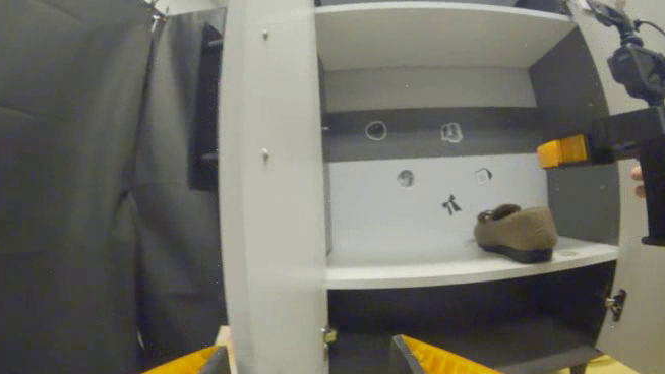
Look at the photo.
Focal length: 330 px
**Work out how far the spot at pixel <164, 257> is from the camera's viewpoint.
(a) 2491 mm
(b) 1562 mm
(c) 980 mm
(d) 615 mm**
(c)

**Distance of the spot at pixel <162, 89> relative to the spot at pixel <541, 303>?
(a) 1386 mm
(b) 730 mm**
(a)

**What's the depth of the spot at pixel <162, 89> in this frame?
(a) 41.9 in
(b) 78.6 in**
(a)

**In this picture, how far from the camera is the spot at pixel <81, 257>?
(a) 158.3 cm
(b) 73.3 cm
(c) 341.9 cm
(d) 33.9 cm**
(b)

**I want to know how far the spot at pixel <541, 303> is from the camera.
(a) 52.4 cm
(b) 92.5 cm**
(a)

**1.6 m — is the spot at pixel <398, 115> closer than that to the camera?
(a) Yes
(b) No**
(a)

